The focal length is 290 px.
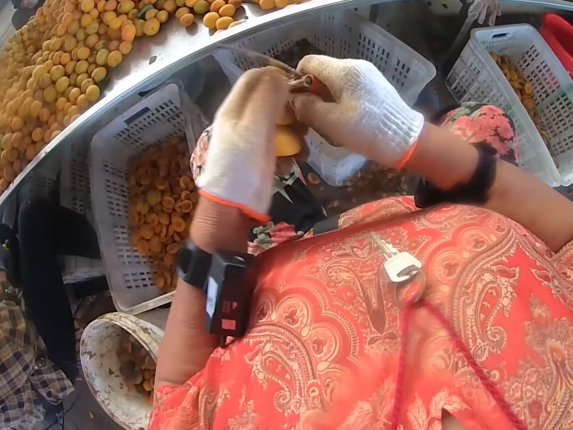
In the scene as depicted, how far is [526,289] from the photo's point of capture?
0.418 feet

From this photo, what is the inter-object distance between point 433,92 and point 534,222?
2.517 feet

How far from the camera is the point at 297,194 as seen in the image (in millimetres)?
414

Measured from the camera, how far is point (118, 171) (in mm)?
801

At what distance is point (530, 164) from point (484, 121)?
17.24 inches

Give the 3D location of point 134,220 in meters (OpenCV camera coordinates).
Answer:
(-0.466, 0.021, 0.780)

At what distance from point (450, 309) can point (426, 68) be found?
635 millimetres

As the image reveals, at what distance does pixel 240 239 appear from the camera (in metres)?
0.246

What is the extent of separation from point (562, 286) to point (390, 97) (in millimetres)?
203

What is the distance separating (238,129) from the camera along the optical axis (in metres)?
0.208

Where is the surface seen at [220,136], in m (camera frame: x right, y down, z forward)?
(-0.053, -0.061, 0.215)

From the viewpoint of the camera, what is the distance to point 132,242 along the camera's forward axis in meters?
0.787

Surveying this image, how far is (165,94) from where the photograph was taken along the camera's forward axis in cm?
71.3

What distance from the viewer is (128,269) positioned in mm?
715

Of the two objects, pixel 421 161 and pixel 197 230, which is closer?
pixel 421 161

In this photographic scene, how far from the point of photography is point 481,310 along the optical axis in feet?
0.442

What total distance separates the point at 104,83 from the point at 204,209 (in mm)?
634

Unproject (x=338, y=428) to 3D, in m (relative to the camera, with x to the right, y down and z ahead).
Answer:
(0.023, 0.118, 0.123)

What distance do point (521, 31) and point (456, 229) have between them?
94.2 cm
